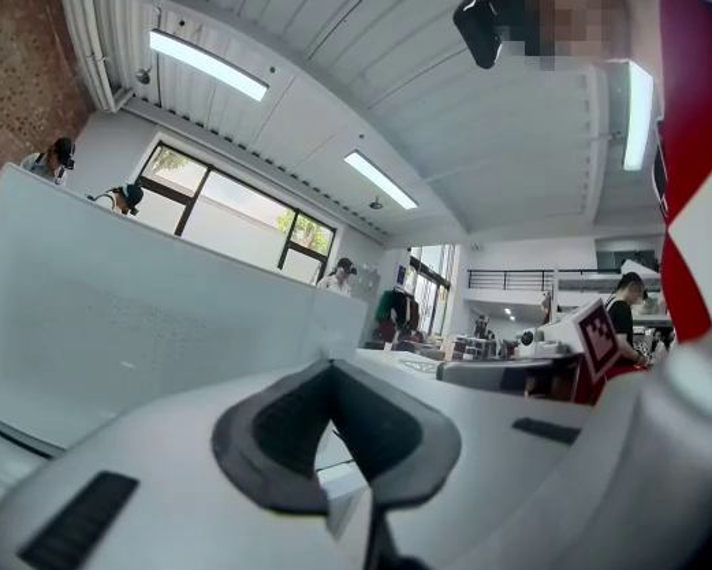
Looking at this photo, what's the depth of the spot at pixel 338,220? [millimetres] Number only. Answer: 3838
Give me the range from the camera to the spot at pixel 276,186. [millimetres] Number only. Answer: 2901
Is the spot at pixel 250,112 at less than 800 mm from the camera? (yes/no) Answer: No.
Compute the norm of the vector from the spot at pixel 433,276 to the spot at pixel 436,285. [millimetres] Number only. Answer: 260
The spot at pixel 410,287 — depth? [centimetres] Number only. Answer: 562.0
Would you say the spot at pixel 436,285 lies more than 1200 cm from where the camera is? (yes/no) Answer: No.
